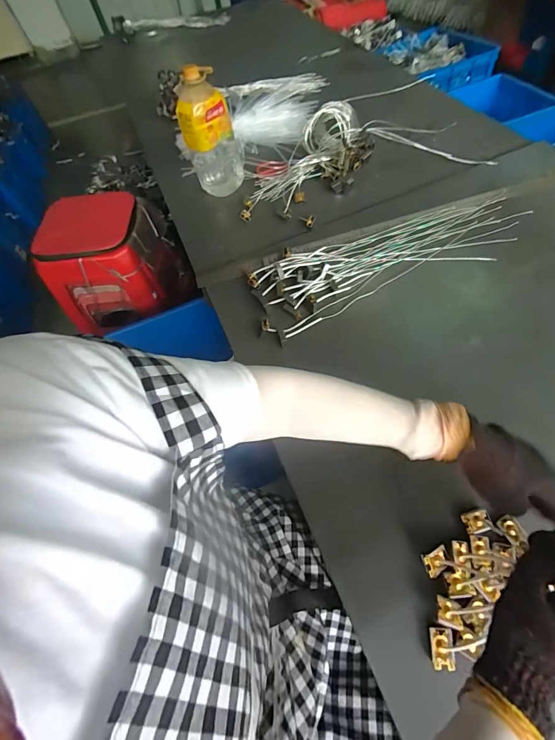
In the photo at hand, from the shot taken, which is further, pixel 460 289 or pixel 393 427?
pixel 460 289

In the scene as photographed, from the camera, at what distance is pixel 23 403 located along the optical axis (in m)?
0.211

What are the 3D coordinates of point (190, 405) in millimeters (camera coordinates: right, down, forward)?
(-64, 22, 283)

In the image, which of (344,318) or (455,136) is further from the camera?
(455,136)

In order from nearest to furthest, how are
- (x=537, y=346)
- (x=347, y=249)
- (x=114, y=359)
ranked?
(x=114, y=359)
(x=537, y=346)
(x=347, y=249)

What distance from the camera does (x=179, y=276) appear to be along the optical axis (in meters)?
1.369

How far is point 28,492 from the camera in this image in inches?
8.10

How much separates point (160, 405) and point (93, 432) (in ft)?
0.158

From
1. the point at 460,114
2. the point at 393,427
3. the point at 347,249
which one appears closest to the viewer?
the point at 393,427

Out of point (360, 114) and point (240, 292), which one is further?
point (360, 114)

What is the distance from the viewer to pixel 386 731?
512 mm

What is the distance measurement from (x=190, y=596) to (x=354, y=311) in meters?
0.568

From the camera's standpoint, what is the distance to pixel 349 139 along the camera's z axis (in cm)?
90.5

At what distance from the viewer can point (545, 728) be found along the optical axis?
310 mm

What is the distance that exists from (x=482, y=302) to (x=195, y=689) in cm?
71.7

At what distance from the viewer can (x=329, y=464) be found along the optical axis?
58.8 cm

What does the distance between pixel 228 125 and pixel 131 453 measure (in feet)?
2.891

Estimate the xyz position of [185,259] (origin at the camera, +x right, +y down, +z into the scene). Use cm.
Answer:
(-33.7, -42.8, 132.8)

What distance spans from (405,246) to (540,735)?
2.371 ft

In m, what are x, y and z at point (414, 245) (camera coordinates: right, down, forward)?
(0.310, -0.287, 0.764)

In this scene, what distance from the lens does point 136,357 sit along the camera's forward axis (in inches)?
11.08

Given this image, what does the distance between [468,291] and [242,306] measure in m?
0.464

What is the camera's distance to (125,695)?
0.202m
